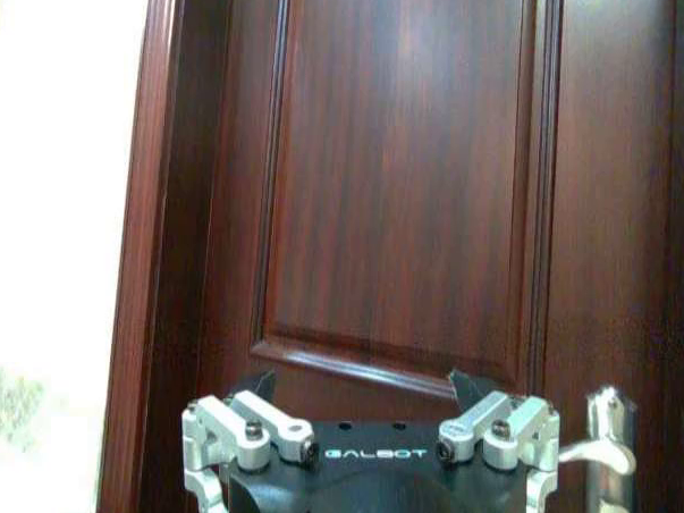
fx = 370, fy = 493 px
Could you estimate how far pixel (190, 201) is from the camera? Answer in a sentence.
Relative to the camera, pixel (190, 201) sits at a depth of 652 mm.
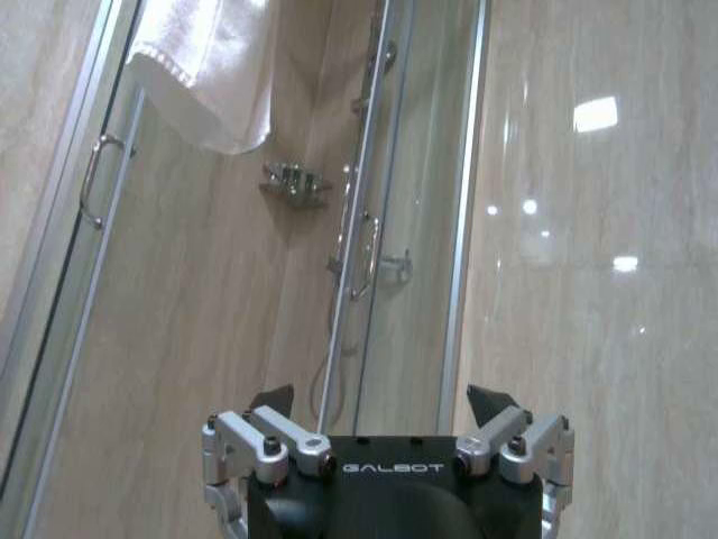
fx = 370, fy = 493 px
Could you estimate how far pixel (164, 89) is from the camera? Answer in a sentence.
Relative to the camera, pixel (164, 89) sits at a depth of 625 mm.
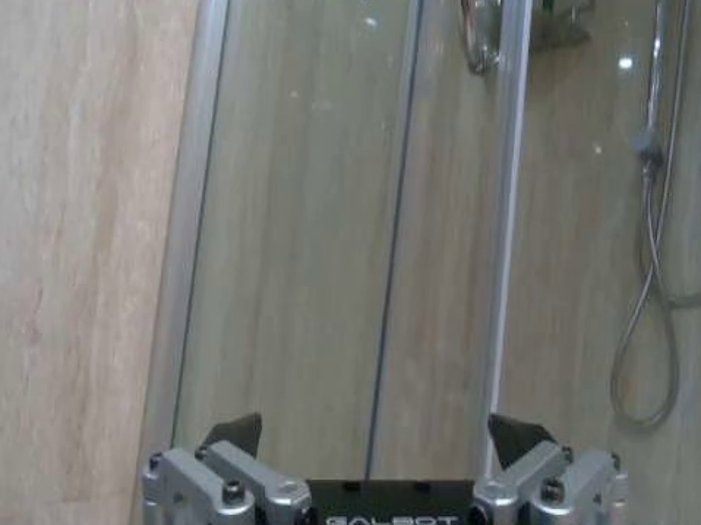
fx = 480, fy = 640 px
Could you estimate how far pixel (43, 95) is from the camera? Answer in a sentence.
Relative to the camera, pixel (43, 95) sits at a depth of 571 mm.
